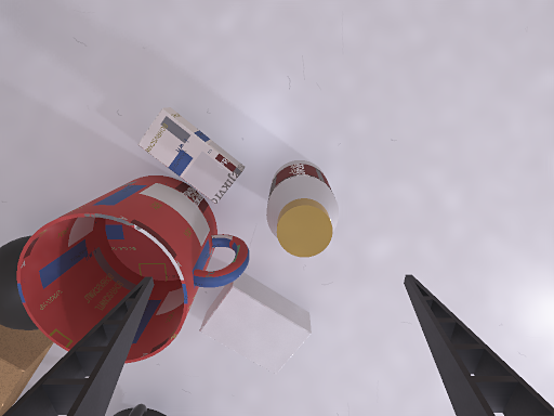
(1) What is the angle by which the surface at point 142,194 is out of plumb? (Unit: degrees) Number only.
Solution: 1
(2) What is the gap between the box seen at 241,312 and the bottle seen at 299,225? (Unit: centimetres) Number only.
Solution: 6
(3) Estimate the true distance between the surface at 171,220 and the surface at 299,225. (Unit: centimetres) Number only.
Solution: 8
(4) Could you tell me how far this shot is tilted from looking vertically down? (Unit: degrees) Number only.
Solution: 18
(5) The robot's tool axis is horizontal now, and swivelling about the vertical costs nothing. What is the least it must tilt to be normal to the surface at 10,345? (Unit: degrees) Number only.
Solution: 0
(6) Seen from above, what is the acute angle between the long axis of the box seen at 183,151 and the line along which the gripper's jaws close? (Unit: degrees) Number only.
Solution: 40
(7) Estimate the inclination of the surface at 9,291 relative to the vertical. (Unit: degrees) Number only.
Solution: 69
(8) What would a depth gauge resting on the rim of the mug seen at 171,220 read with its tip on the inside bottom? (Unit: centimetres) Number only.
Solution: 9
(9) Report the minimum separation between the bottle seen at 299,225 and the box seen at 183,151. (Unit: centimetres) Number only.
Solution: 2
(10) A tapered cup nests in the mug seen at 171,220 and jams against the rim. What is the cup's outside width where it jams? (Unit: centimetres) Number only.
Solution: 9
